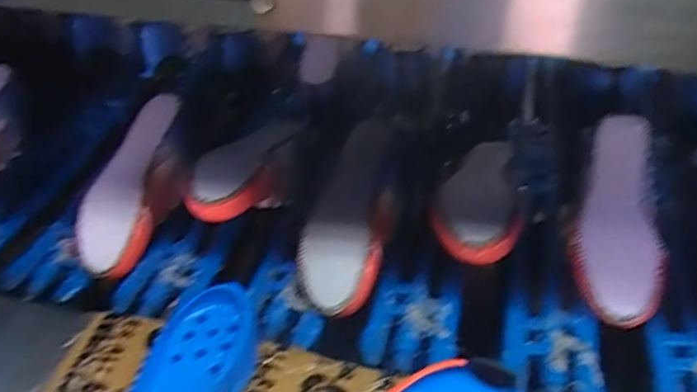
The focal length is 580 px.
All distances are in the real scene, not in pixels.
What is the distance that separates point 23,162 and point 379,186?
53.7cm

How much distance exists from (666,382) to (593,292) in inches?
4.13

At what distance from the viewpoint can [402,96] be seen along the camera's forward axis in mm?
879

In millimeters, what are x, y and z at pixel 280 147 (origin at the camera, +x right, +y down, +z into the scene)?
(-84, -61, 723)

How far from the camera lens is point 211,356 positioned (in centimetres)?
51.6

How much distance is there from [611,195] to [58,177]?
0.70 meters

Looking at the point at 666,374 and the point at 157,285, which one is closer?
the point at 666,374

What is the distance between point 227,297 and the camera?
0.55 metres

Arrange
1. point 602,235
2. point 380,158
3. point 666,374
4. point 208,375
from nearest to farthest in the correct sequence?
point 208,375 < point 666,374 < point 602,235 < point 380,158

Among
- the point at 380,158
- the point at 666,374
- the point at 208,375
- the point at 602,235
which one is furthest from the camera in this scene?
the point at 380,158

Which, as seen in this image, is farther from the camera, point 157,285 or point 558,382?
point 157,285

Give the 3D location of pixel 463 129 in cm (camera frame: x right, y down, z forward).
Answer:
(17.8, -10.2, 89.7)

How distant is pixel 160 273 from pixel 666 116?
0.69 m

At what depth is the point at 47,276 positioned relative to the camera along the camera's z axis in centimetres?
66.9

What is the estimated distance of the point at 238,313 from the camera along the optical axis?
54.7 centimetres

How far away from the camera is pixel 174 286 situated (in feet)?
2.16

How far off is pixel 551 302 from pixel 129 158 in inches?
20.99

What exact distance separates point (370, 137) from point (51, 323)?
0.40 m

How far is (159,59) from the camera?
3.112 ft

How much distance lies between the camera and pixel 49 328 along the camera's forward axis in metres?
0.60

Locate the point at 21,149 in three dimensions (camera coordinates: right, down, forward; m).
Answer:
(-0.469, -0.066, 0.835)

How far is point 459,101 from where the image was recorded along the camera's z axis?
0.89m

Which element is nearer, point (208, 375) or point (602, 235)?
point (208, 375)
